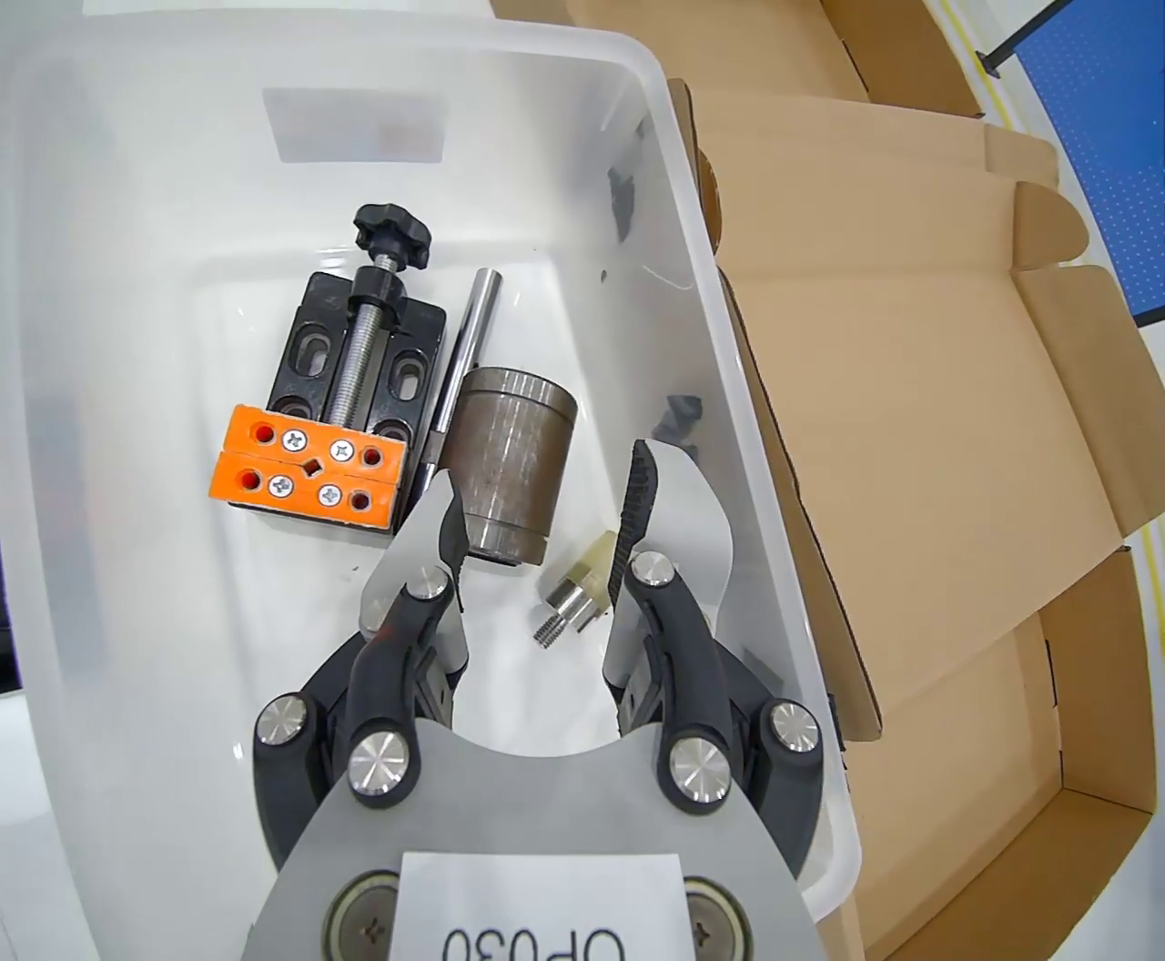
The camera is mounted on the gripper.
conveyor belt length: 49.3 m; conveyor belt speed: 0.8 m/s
Prompt: Would you mind estimating how wide the steel cylinder near (511,457) is?
Response: 4.8 cm

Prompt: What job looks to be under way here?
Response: A gripper seems to be picking metal parts out of a plastic bin.

Prompt: between the steel cylinder near (511,457) and the small threaded fitting near (574,601) which is further from camera
Response: the small threaded fitting

Prompt: what length is the steel cylinder near (511,457)
Response: 7.1 cm

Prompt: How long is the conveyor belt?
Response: The conveyor belt is 49.3 m long.

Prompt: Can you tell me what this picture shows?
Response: A two-fingered gripper reaches into a translucent plastic bin holding a small black and orange vise, a metal rod, a metal cylinder and a small threaded part, with open cardboard boxes beside the bin.

